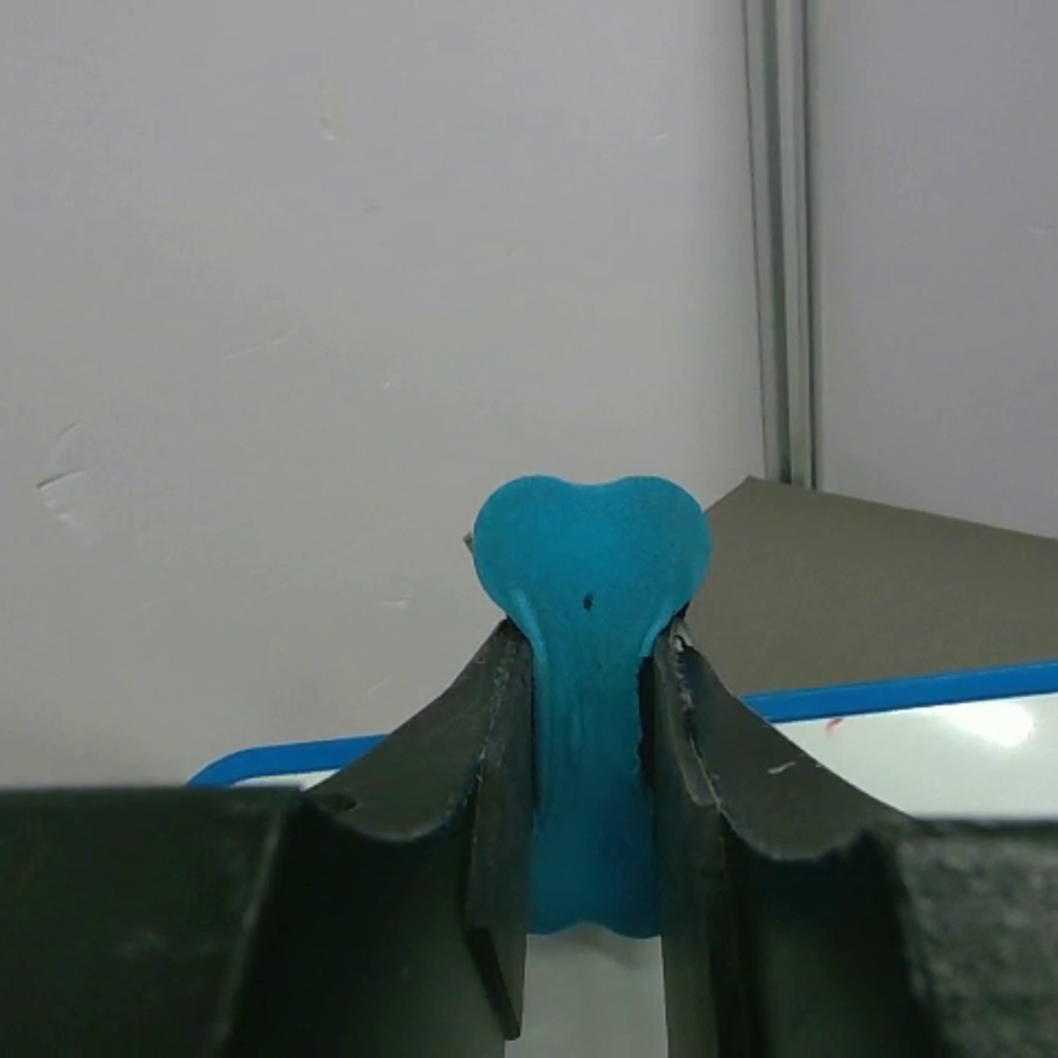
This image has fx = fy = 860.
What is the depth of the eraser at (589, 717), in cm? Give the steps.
Actual size ≈ 6.3 cm
Edges: (589, 486), (589, 922)
Apparent size = 922 − 486 = 436 px
Depth = focal length × actual size / apparent size = 860 × 6.3 / 436 = 12.4 cm
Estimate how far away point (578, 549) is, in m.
0.127
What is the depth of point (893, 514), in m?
0.521
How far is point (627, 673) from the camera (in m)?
0.123
